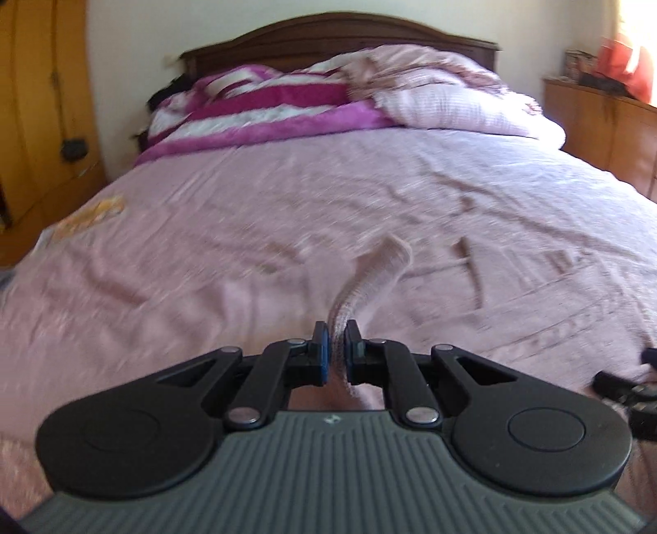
Report the depth value at pixel [467, 281]. 27.3 centimeters
What's the distance from my viewpoint to pixel [456, 398]? 6.9 centimeters
Which object lies further away from the lens, pixel [227, 229] or pixel [259, 405]? pixel [227, 229]
how far is it pixel [536, 84] to pixel [304, 454] 262.8 centimeters
